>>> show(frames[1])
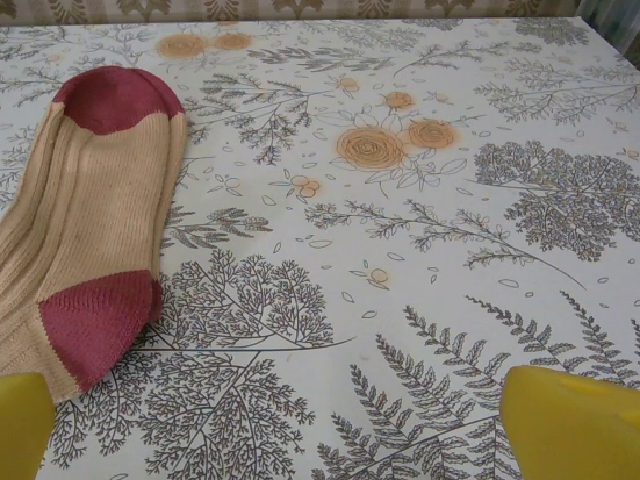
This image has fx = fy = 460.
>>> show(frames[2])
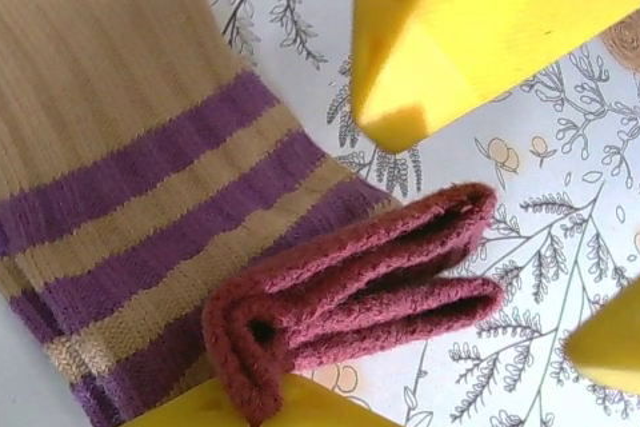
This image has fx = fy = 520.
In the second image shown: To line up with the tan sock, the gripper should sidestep left.
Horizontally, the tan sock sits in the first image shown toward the left.
